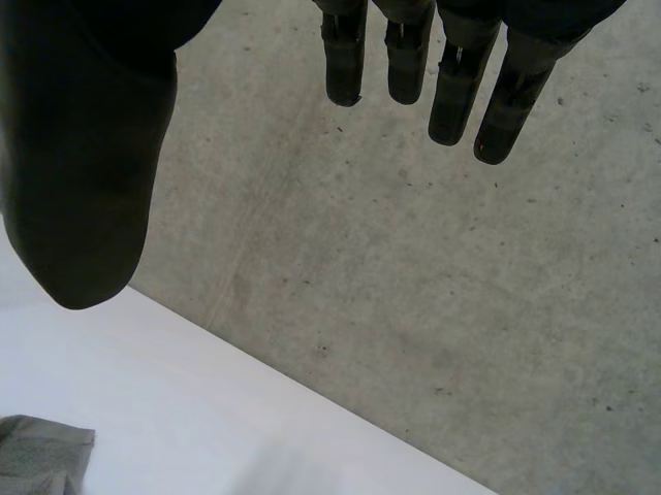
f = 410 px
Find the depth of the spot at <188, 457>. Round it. Maybe 46 centimeters.
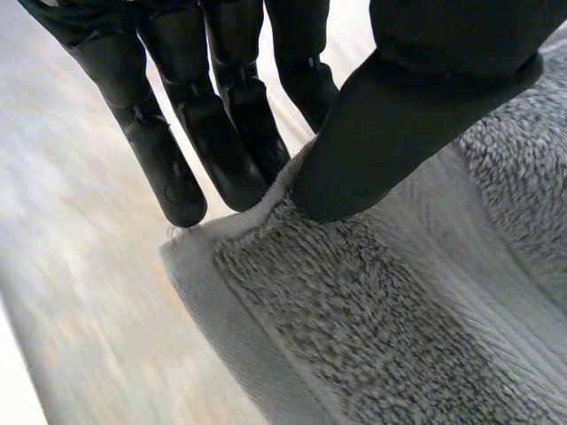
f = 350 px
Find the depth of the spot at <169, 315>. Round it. Maybe 53 centimeters.
